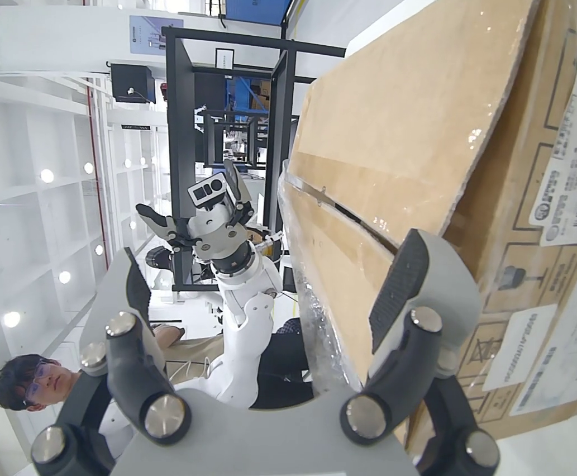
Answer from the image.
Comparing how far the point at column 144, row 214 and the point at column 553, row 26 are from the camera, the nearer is the point at column 553, row 26.
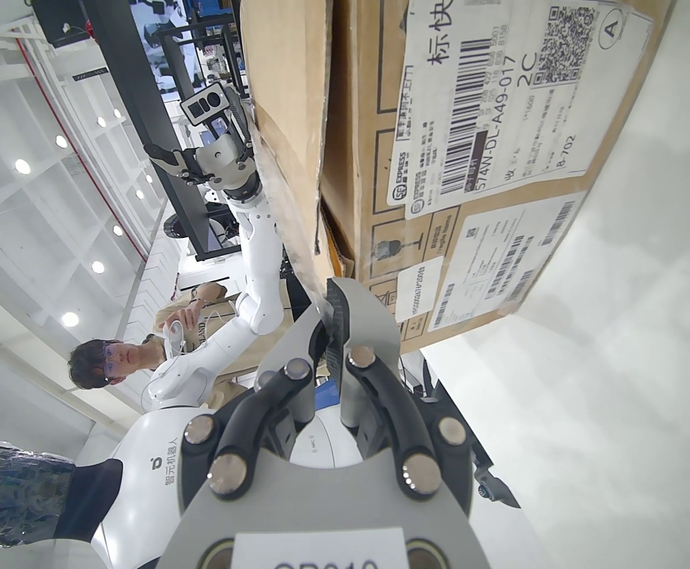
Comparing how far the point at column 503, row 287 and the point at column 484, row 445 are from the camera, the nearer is the point at column 503, row 287.
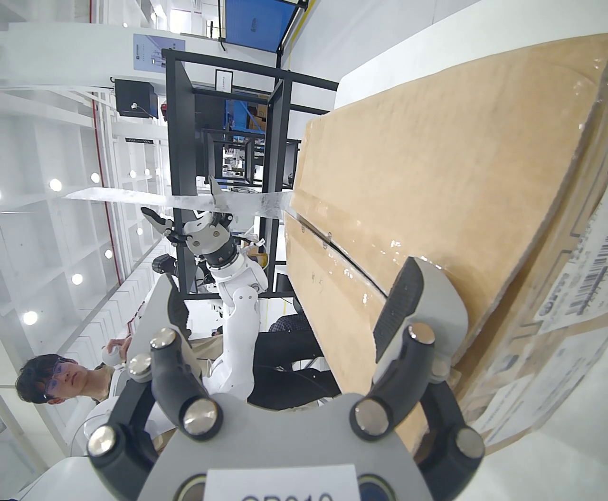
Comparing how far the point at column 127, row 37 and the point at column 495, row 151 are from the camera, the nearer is the point at column 495, row 151.
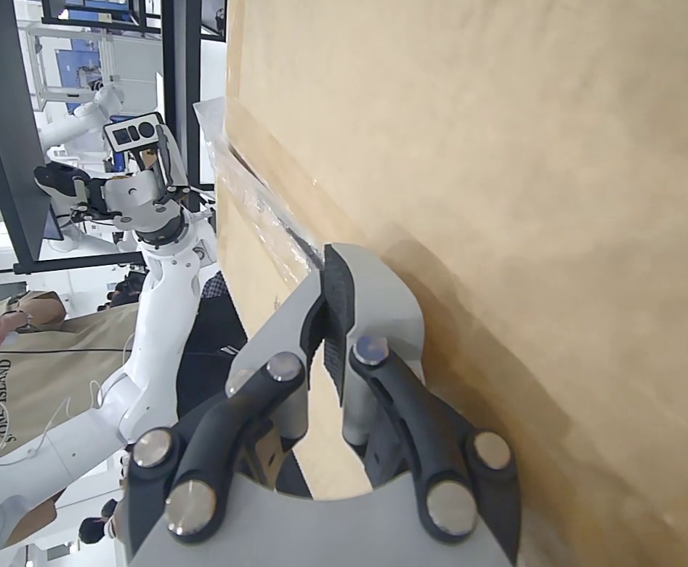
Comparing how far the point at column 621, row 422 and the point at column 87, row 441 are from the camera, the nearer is the point at column 621, row 422.
